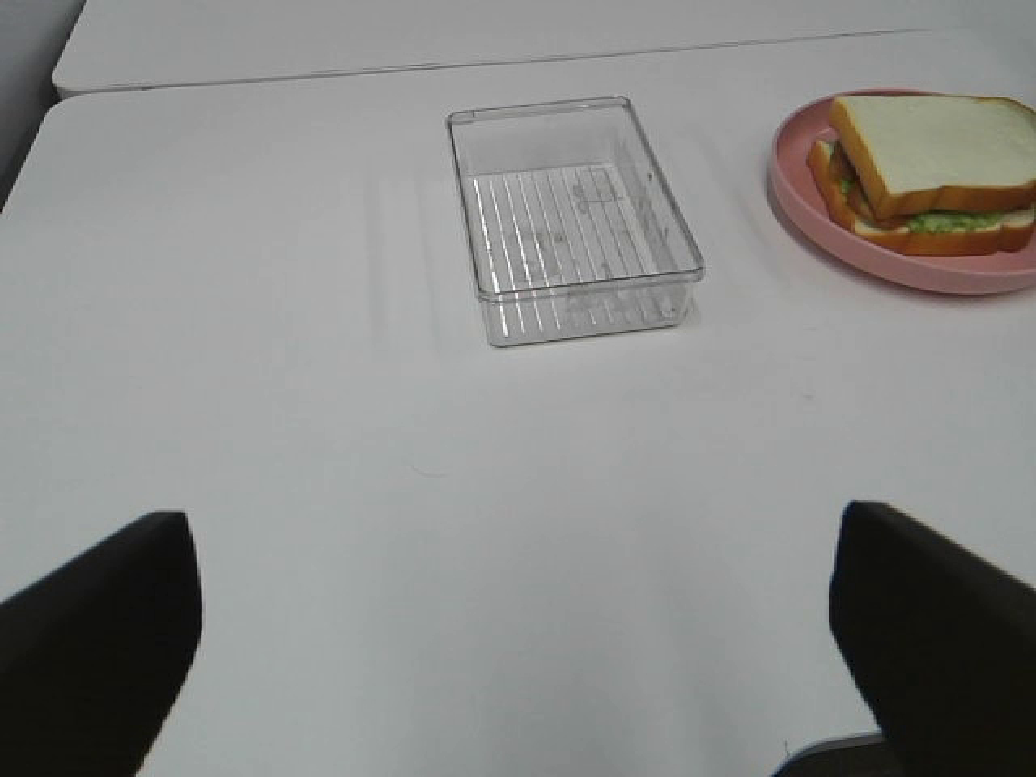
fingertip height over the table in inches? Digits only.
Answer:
9.6
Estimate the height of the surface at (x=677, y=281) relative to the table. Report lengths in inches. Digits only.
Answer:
1.6
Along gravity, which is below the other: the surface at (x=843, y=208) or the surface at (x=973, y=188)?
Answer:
surface at (x=843, y=208)
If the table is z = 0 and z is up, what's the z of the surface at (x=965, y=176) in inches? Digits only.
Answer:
2.1
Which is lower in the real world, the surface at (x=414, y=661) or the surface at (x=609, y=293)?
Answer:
surface at (x=414, y=661)
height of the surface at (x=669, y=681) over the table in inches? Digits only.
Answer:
0.0
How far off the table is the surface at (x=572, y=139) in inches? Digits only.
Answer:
0.8
